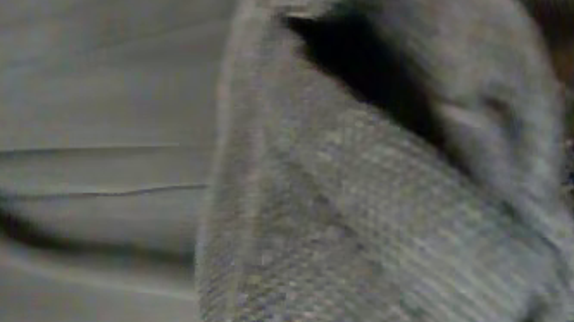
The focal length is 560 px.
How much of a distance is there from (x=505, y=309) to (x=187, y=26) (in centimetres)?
13.6

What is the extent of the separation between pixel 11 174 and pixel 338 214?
0.176 m

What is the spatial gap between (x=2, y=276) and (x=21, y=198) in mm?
37

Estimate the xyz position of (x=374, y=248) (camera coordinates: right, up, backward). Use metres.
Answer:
(0.010, -0.010, -0.063)

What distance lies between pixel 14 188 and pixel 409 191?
7.39 inches

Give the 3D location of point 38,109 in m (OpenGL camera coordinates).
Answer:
(-0.085, 0.018, -0.190)

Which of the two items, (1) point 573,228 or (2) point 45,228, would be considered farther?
(2) point 45,228

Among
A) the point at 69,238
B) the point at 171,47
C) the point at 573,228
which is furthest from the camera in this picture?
the point at 69,238

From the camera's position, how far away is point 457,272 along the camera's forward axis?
59mm

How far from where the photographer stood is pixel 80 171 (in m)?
0.201

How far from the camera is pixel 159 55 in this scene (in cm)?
17.6

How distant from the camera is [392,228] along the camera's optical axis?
6.3 centimetres

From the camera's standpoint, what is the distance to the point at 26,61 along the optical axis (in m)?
0.185

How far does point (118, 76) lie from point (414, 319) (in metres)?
0.146

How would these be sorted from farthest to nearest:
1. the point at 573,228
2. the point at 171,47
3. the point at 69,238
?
1. the point at 69,238
2. the point at 171,47
3. the point at 573,228

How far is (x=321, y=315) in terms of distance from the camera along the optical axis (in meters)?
0.063

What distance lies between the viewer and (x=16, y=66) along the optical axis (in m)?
0.187

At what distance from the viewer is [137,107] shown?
18.2 cm

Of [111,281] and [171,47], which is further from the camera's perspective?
[111,281]

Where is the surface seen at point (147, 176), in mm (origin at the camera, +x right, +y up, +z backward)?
(-48, -5, -194)

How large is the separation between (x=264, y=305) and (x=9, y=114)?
16.1cm

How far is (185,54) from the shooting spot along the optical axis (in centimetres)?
17.3
